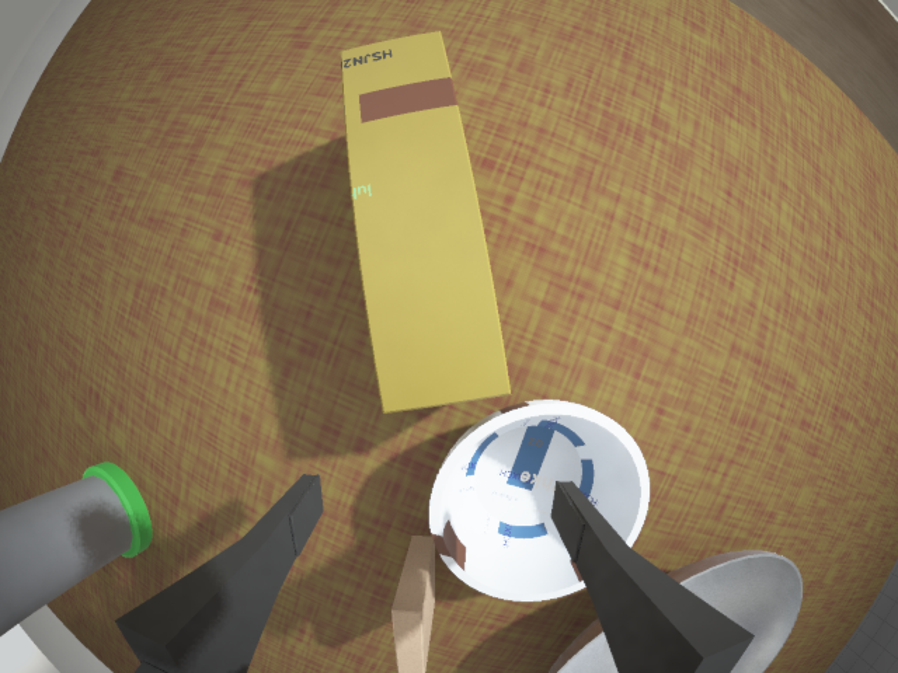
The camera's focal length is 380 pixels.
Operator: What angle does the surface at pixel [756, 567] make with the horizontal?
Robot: 45°
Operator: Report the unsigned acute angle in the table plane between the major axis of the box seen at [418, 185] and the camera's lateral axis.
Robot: 81°
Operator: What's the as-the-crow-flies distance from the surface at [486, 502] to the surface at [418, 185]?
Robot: 17.8 cm
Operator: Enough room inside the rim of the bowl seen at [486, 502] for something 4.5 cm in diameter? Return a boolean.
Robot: true
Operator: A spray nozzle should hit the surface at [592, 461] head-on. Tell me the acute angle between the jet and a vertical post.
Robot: 55°
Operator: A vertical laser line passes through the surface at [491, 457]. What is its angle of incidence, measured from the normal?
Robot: 1°
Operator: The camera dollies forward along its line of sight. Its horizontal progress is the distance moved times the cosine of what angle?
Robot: 87°
